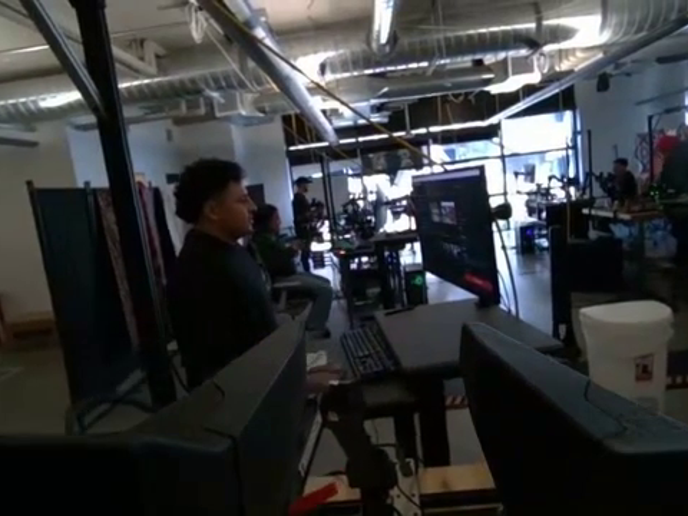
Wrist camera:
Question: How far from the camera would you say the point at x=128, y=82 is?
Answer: 4.500 m.

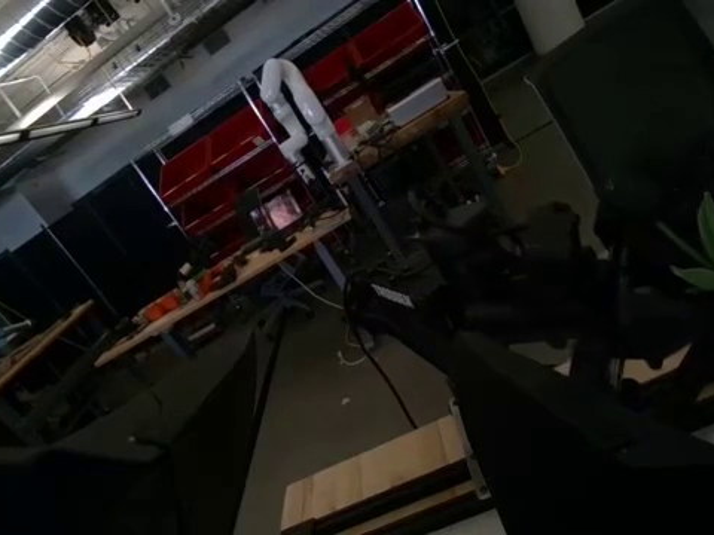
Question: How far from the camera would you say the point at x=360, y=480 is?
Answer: 0.724 m.

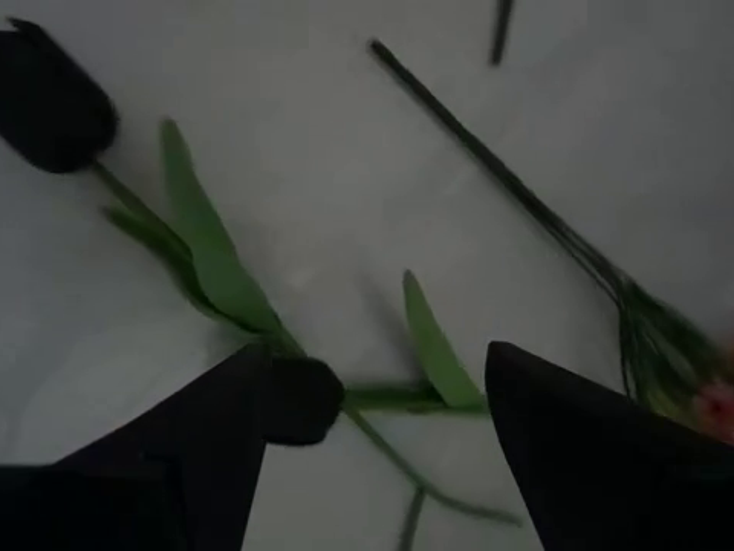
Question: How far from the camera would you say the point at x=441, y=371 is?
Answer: 0.241 m.

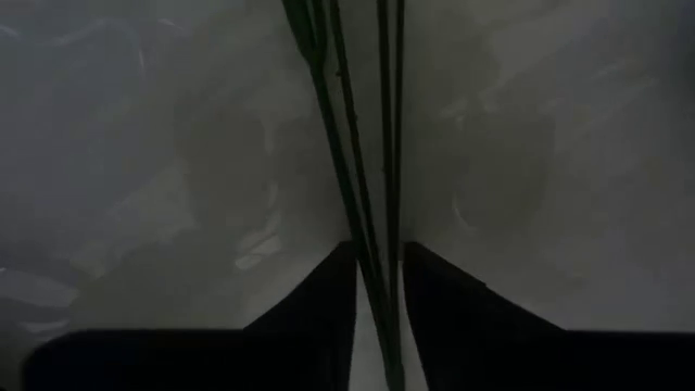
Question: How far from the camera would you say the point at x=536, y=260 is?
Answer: 0.118 m.

